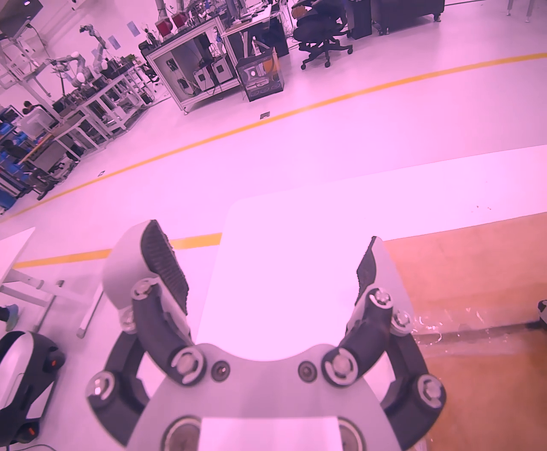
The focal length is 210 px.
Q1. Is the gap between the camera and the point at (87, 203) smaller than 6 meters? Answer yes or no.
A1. yes

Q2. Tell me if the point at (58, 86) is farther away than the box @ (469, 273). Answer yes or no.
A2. yes

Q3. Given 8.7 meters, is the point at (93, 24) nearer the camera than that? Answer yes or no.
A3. yes

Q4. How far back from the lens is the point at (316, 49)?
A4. 2.46 meters

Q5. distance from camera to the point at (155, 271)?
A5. 0.09 meters

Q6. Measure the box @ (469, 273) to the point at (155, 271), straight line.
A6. 0.30 meters

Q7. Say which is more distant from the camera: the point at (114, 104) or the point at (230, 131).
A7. the point at (114, 104)

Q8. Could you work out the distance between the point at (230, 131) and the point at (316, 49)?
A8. 1.56 meters

